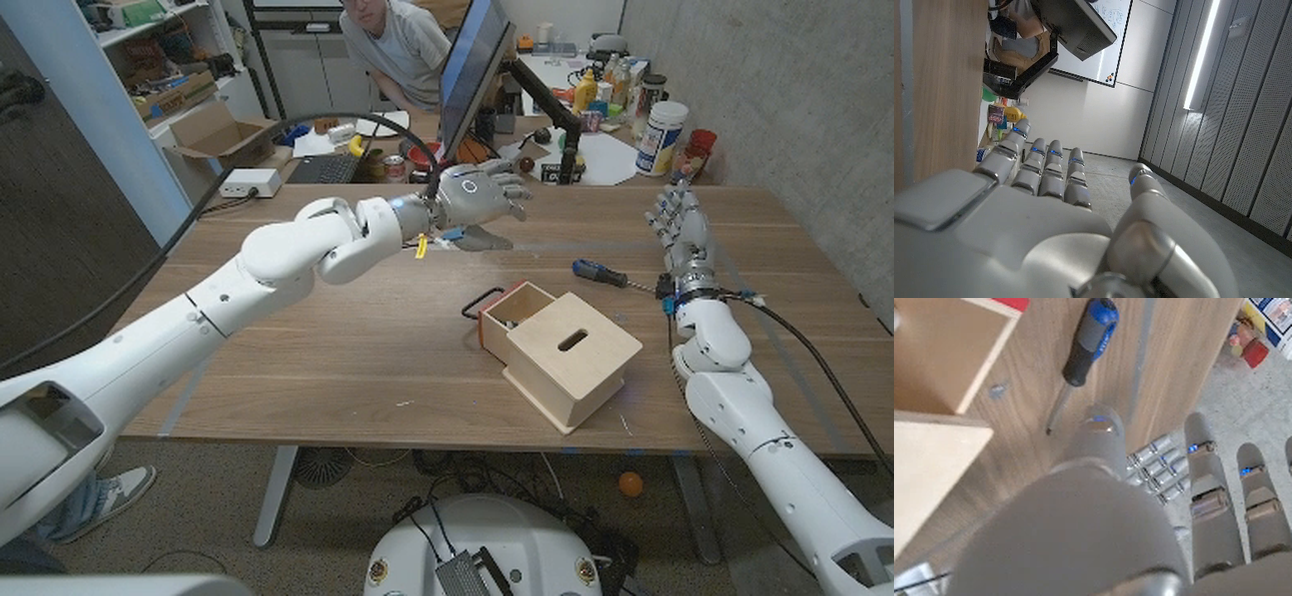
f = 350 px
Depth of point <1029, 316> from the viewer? 37.5 centimetres
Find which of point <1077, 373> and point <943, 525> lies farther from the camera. point <943, 525>
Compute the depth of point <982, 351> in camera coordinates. 24.0 centimetres
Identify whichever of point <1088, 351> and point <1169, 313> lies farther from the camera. point <1169, 313>
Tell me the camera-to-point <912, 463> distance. 25.0 centimetres
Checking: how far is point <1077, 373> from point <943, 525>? 30.1 centimetres
